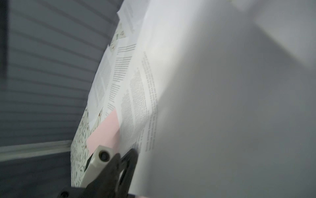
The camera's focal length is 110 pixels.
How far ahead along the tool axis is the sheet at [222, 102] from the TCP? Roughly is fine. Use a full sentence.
Along the gripper's pointing direction, the sheet at [222, 102] lies ahead of the fingertips by 57 mm.

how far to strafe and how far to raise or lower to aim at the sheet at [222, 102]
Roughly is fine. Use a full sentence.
Lining the jaws up with the sheet at [222, 102] requires a translation of 89 mm right and 19 mm up.

